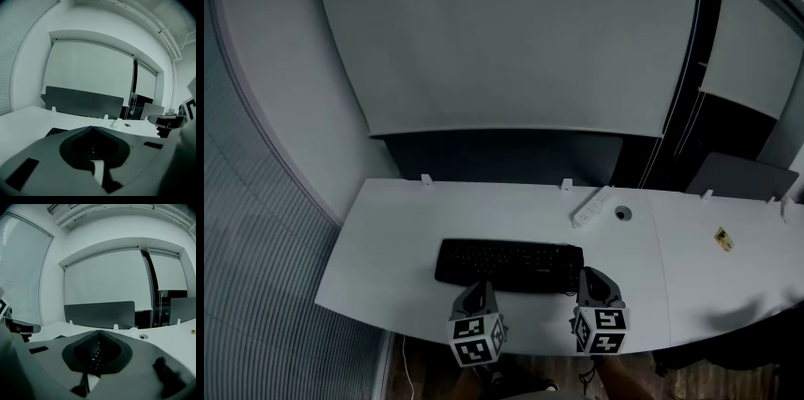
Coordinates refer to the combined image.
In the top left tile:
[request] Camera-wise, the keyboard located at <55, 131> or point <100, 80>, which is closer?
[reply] The keyboard located at <55, 131>.
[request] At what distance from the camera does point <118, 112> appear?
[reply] Roughly 59.3 centimetres.
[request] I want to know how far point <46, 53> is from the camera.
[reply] Roughly 48.8 centimetres.
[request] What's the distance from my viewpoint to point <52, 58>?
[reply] Roughly 53.9 centimetres.
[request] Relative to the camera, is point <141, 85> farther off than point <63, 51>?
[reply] Yep.
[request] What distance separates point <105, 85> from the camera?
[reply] Roughly 73.0 centimetres.
